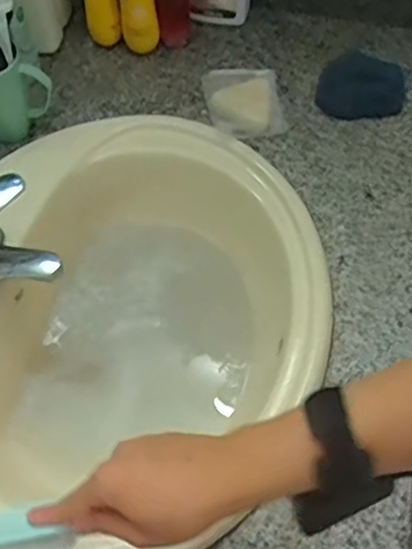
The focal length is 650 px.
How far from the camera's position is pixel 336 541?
57.5 centimetres

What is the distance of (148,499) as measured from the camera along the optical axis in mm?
419

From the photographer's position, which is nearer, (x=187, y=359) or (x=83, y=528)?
(x=83, y=528)

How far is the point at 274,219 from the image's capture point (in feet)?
2.431

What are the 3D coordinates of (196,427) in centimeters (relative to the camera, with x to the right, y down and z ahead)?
(-1.0, 17.0, 73.4)

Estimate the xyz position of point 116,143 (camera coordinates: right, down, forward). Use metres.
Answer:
(-0.109, -0.160, 0.794)

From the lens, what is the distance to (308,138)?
0.798 m

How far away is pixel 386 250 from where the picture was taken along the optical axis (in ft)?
2.374

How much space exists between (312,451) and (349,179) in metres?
0.449

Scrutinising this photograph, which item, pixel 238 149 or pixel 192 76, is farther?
pixel 192 76

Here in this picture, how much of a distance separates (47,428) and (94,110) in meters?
0.396

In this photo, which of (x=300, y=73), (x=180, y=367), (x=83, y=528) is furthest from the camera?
(x=300, y=73)

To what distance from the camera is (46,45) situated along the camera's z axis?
2.862ft

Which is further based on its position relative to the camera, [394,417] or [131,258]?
[131,258]

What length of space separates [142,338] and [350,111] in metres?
0.386

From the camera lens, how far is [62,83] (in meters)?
0.857

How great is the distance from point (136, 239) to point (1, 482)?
11.93 inches

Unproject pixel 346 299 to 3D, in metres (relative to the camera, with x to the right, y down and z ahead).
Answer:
(0.151, 0.026, 0.694)

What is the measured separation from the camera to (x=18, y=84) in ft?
2.484

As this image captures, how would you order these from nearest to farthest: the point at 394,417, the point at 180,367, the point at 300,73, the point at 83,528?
the point at 394,417 → the point at 83,528 → the point at 180,367 → the point at 300,73

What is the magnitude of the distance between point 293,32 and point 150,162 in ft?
0.975

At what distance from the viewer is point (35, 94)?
83.2 cm

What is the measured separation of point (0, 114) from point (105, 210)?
0.166m
